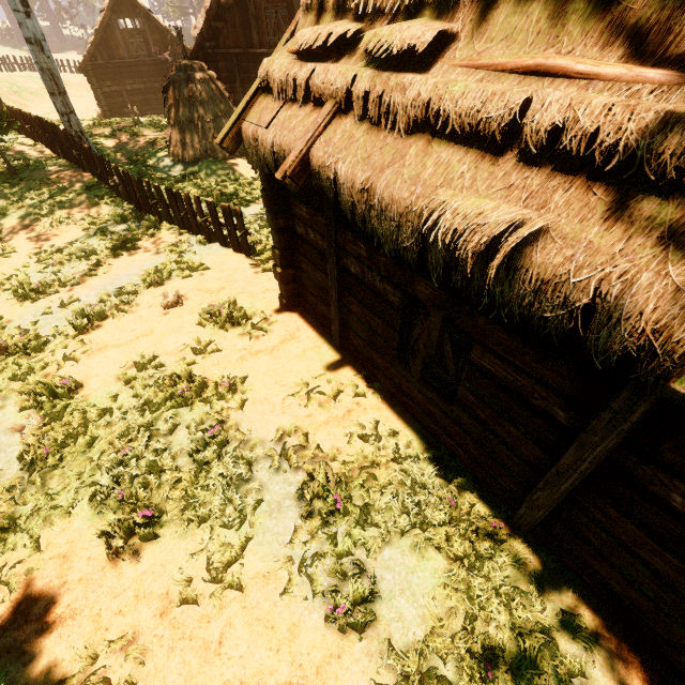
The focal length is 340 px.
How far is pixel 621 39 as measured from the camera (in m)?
2.32

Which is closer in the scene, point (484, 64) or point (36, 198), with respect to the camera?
point (484, 64)

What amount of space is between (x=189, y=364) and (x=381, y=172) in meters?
4.95

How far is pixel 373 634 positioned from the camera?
358 cm

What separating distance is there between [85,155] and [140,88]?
22308 millimetres

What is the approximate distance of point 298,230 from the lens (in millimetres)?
6098

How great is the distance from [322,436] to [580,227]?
4.20 meters

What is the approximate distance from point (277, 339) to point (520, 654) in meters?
5.61

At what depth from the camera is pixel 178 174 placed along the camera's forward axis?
1373 centimetres

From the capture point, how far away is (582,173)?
2.27 m

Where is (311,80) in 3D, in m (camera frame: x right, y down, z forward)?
(-0.37, -3.15, 4.13)

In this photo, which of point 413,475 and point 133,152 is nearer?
point 413,475

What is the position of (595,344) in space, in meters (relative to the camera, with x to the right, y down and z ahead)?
(1.62, 0.01, 2.20)

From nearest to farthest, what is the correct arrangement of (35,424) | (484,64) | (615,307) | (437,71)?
(615,307), (484,64), (437,71), (35,424)

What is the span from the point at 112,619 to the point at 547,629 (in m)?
4.59

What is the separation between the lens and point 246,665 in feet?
11.3

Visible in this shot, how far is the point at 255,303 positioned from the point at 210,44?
14232 millimetres

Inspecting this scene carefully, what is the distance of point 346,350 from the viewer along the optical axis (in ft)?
21.5

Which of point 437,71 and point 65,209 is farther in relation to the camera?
point 65,209

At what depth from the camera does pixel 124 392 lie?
6027 millimetres

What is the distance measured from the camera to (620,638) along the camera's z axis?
11.5 feet

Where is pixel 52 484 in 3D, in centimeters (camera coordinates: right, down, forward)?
(-410, 201, 486)

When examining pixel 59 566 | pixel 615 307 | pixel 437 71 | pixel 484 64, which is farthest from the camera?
pixel 59 566
